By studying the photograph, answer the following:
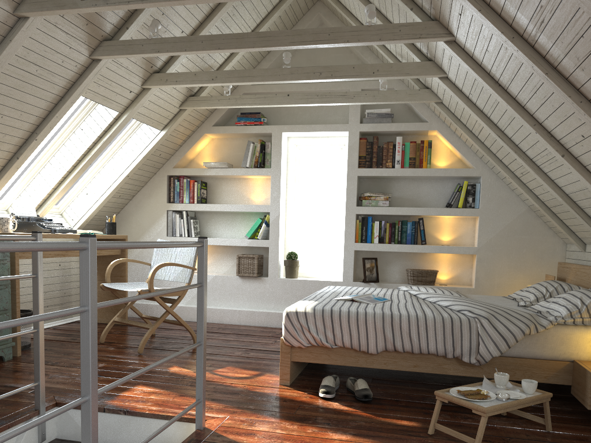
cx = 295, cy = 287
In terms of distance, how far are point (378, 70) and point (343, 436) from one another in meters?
2.34

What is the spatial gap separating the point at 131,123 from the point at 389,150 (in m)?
2.22

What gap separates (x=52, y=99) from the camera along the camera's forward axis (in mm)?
3128

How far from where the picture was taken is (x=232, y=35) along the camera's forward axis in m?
2.85

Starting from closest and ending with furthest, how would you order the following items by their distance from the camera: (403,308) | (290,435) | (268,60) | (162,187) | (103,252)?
(290,435), (403,308), (103,252), (268,60), (162,187)

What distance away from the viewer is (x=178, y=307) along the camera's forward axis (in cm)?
488

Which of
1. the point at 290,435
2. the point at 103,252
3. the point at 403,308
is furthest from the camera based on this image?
the point at 103,252

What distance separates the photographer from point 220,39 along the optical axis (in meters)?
2.86

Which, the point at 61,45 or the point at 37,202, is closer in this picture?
the point at 61,45

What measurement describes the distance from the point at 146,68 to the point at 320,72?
121 cm

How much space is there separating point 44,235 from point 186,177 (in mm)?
1729

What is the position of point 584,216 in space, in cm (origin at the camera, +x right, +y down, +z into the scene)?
(177, -44, 311)

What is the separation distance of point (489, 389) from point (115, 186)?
3548 mm

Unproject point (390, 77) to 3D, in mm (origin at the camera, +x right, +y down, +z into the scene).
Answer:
(608, -1348, 3249)

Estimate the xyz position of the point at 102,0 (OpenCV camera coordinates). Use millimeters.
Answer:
(-898, -1333, 2360)

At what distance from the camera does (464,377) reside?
10.3ft

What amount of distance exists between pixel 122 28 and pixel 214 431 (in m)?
2.44

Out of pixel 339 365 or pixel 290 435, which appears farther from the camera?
pixel 339 365

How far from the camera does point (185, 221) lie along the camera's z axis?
16.0ft

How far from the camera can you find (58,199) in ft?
13.1

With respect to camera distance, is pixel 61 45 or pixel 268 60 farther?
pixel 268 60

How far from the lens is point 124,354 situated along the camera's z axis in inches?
137

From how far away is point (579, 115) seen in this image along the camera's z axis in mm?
2055
